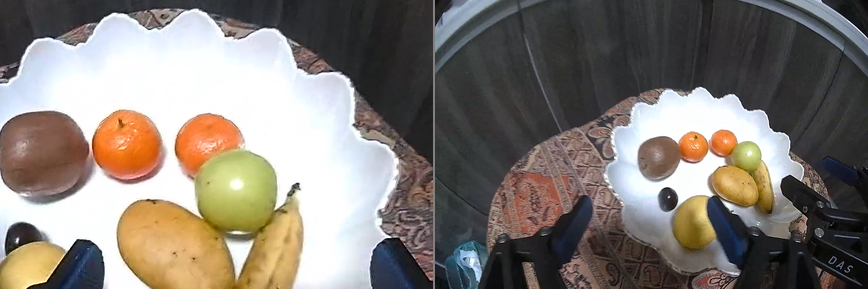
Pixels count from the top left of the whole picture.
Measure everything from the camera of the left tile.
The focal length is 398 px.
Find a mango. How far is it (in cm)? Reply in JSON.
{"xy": [175, 258], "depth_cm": 19.5}
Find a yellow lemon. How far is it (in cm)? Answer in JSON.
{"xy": [22, 273], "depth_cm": 16.5}
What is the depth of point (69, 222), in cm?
24.2
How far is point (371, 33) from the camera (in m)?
0.39
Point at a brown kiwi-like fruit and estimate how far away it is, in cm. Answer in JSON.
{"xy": [42, 152], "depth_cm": 22.4}
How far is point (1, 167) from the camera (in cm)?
21.9
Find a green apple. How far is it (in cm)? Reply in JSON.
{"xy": [236, 189], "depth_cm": 20.9}
